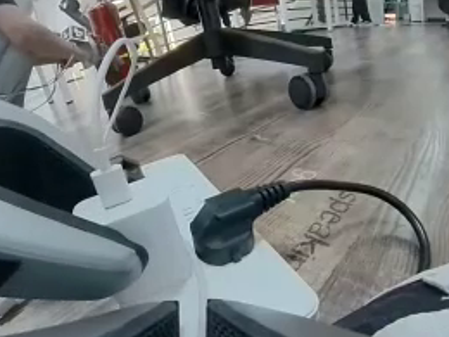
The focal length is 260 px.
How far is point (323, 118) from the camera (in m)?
0.376
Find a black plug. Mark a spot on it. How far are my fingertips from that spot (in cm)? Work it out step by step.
Where the fingertips would meet: at (183, 296), depth ≈ 10.7 cm
Black plug: at (223, 235), depth ≈ 13.3 cm
Ahead = object depth − fingertip depth = 13.3 − 10.7 = 2.6 cm
Right of the fingertips ≈ 1.9 cm
Down from the fingertips ≈ -2.1 cm
Distance = √(ahead² + right² + down²) = √(2.6² + 1.9² + (-2.1)²) = 3.8 cm
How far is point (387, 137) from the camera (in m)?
0.280
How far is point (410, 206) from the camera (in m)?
0.175
